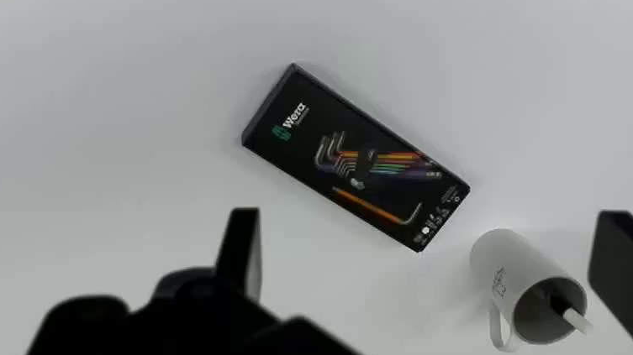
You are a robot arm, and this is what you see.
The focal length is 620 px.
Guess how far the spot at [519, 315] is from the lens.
Roughly 690 millimeters.
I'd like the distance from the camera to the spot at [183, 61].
Roughly 620 millimeters.
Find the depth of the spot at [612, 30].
Roughly 685 millimeters.
